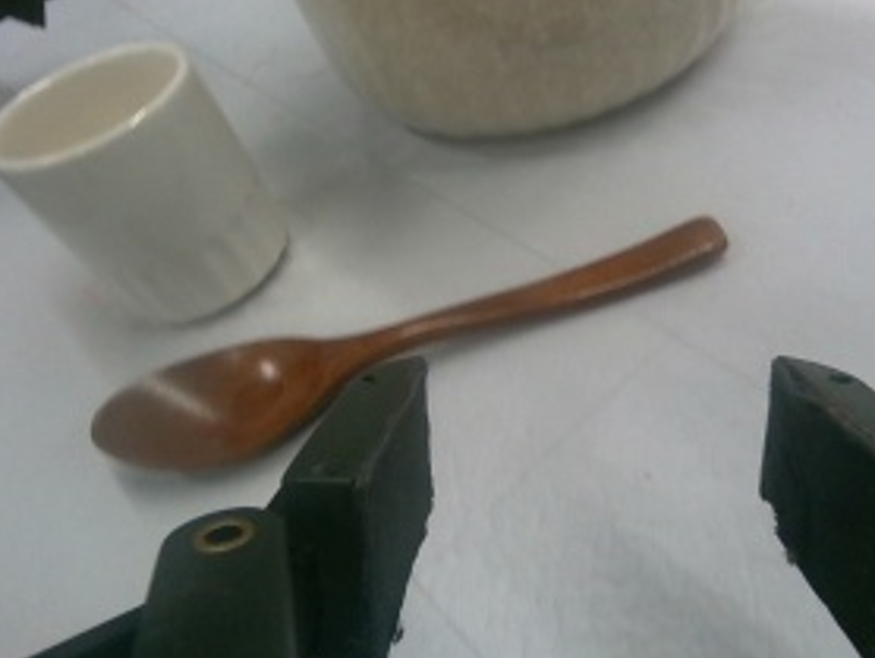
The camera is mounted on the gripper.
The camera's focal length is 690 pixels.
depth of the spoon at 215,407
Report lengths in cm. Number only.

19.2

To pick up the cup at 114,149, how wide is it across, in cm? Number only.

5.7

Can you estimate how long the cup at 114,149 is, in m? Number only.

0.087

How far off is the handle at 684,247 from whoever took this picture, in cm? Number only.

20.0

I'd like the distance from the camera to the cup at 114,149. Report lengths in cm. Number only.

18.1

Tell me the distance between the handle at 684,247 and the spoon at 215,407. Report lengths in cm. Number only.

14.2

